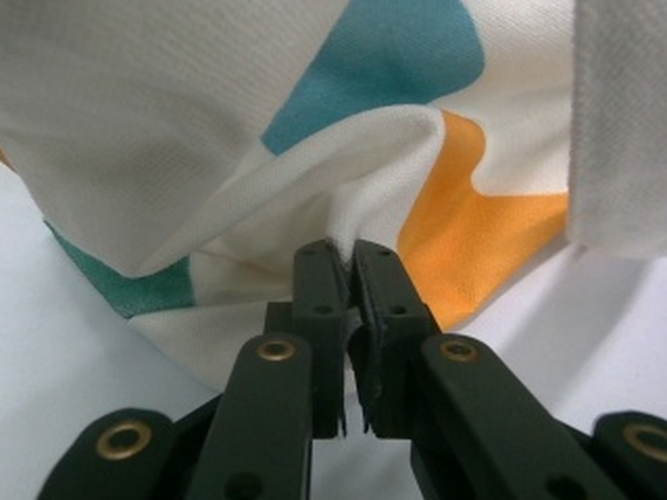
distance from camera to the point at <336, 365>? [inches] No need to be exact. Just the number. 3
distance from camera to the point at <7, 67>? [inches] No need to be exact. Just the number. 2
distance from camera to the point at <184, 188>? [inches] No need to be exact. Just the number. 3
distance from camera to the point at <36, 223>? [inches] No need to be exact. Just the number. 5
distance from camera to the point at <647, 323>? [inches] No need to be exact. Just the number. 6
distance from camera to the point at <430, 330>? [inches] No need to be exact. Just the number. 3
